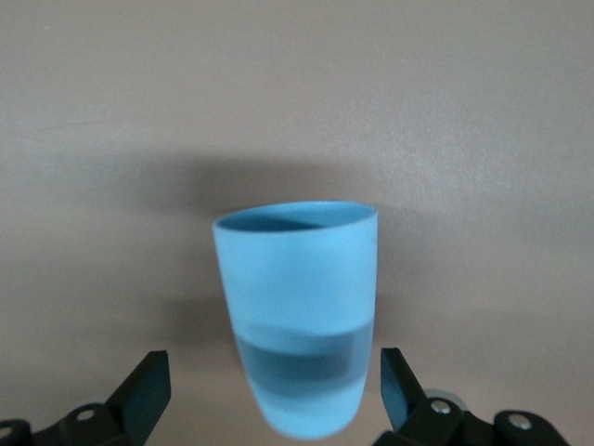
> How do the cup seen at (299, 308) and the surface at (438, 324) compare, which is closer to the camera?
The cup seen at (299, 308)
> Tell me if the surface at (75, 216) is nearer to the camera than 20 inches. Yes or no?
Yes
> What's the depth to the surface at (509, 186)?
About 7.9 inches
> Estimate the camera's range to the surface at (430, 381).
About 8.6 inches
